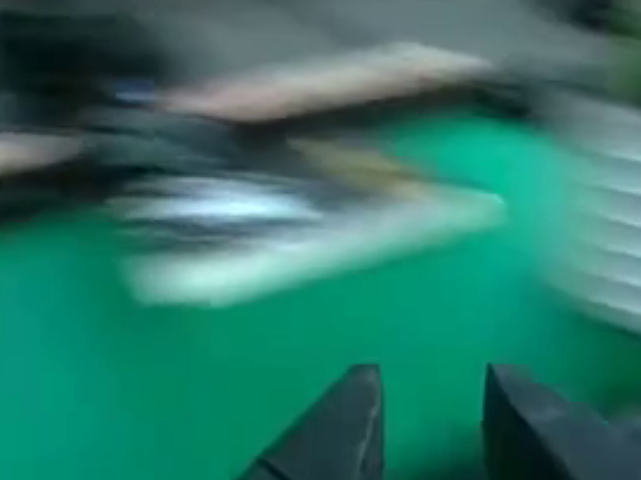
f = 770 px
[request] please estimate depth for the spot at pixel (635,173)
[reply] 0.364 m.
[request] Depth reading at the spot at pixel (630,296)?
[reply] 0.401 m.
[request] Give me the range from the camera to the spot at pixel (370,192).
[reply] 0.549 m.
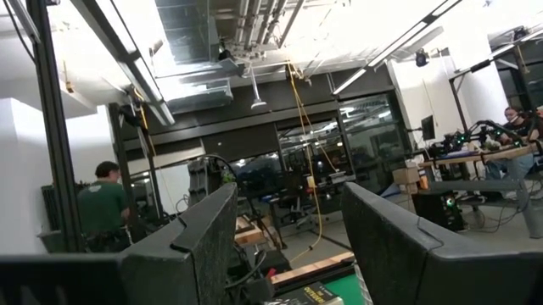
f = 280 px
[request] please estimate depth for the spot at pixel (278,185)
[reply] 4.893 m.
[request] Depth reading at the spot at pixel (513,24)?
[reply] 3.814 m.
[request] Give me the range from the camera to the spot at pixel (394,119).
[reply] 5.424 m.
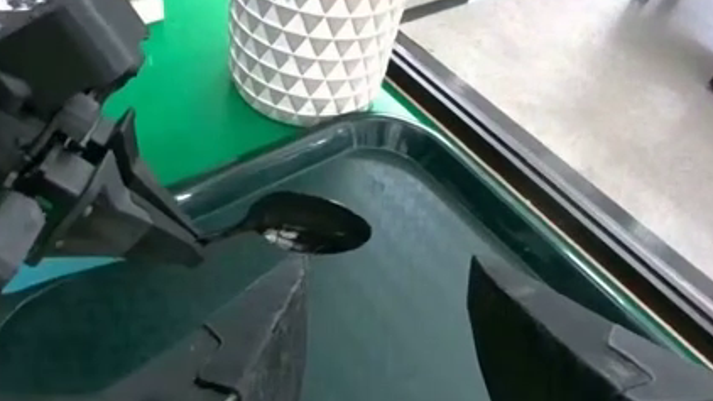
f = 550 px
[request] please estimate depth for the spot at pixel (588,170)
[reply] 1.723 m.
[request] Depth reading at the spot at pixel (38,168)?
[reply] 0.211 m.
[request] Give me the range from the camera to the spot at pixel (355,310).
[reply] 0.339 m.
